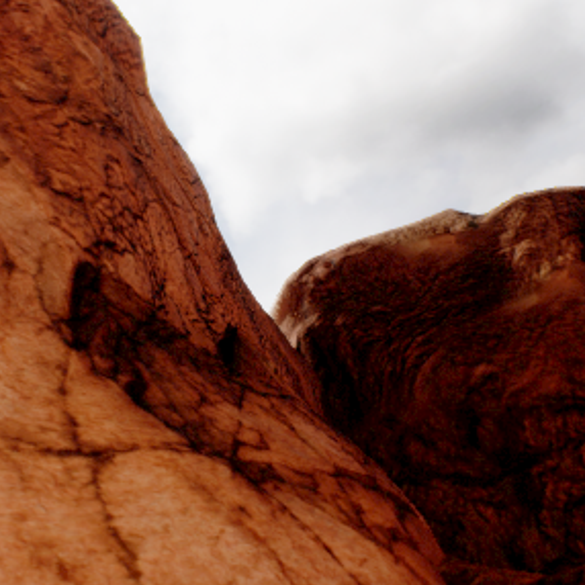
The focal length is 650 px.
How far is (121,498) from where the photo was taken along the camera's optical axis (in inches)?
204

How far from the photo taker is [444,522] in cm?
1636

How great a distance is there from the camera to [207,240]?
13247 mm

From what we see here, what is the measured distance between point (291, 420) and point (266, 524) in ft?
9.10

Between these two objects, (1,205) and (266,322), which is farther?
(266,322)

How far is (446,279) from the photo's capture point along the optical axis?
63.5 ft

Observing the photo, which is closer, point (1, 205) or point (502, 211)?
point (1, 205)

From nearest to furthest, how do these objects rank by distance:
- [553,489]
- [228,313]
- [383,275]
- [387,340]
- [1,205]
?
[1,205], [228,313], [553,489], [387,340], [383,275]

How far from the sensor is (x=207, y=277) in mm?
11939

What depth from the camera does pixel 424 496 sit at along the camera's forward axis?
1656 cm

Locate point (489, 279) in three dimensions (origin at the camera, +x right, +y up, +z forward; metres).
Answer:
(5.39, 0.35, 18.68)

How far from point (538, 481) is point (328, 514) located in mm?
10542

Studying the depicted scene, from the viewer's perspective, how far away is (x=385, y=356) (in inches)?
715

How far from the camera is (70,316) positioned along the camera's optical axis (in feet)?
22.6

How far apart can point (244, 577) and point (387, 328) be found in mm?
13899

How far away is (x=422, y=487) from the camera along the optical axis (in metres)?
16.6

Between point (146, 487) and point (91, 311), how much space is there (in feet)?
8.44

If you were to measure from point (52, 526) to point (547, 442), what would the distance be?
1337 centimetres

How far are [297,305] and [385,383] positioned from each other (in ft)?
13.5

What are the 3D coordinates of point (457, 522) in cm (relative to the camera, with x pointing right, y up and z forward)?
(395, -563, 1625)

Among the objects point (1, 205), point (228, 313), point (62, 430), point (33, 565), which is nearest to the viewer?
point (33, 565)

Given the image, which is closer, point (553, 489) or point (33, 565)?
point (33, 565)

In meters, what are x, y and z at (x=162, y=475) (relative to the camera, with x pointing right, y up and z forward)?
(-1.16, -1.62, 5.67)
